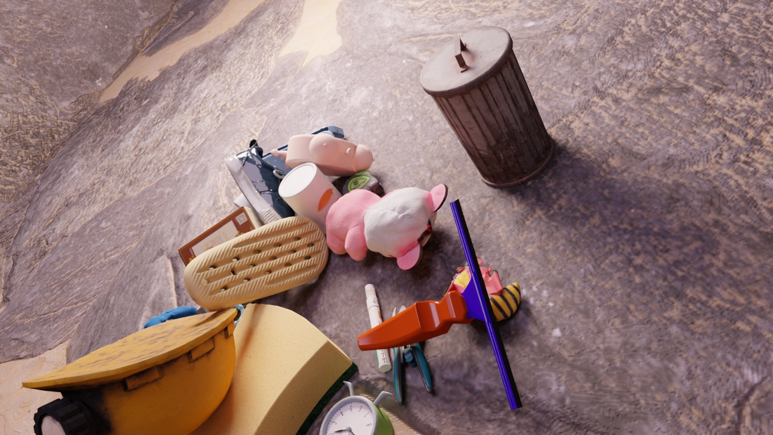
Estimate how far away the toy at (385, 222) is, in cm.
84.9
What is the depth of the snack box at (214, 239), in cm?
96.1
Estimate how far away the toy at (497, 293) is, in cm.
69.4
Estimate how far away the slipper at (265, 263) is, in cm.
86.6
